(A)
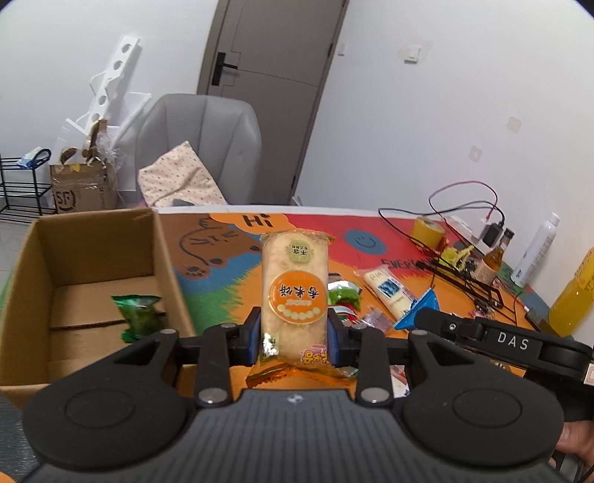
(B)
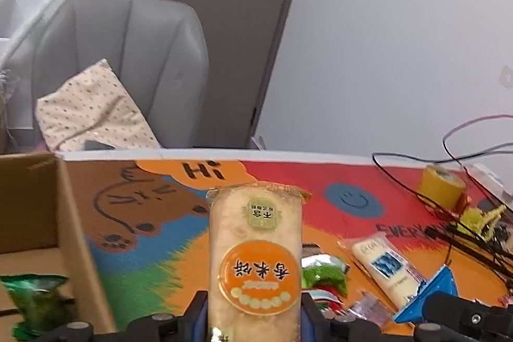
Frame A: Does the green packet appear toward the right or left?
left
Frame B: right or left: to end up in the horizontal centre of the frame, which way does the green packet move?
right
